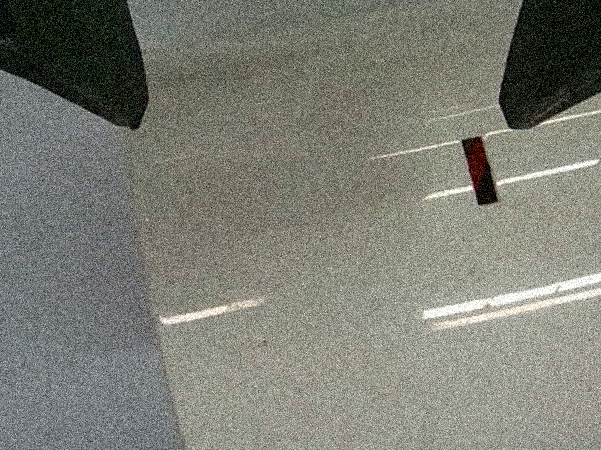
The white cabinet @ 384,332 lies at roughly 18.1 centimetres from the camera.
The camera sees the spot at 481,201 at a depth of 17.8 centimetres.
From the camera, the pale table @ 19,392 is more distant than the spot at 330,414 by 24.5 centimetres.
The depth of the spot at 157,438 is 45.7 centimetres.
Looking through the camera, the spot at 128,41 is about 13.5 centimetres away.
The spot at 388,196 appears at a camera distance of 17.6 centimetres.
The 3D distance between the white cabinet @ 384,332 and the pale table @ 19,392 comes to 34.6 centimetres.
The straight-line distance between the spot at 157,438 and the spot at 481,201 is 36.2 centimetres.
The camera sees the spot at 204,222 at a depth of 17.3 centimetres.
